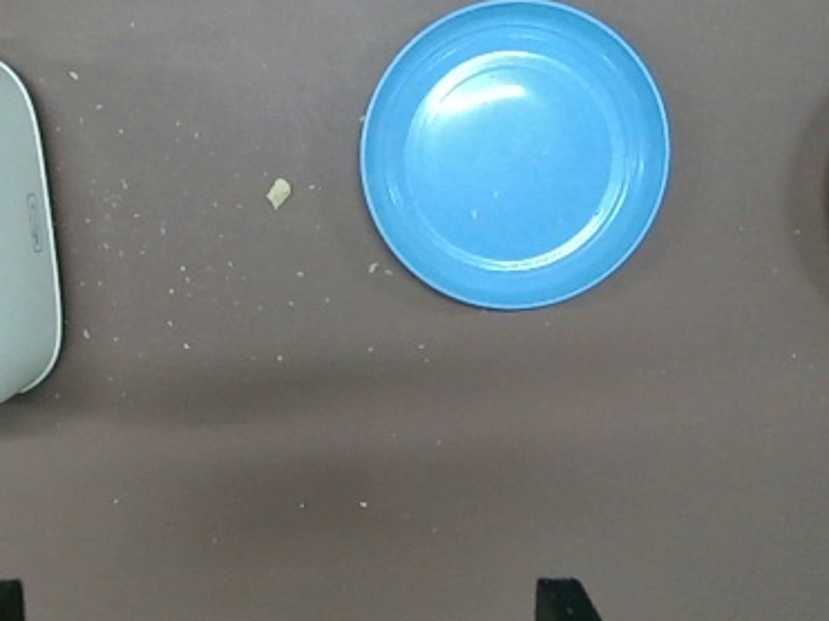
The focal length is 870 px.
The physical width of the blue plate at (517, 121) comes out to 19.7 centimetres.
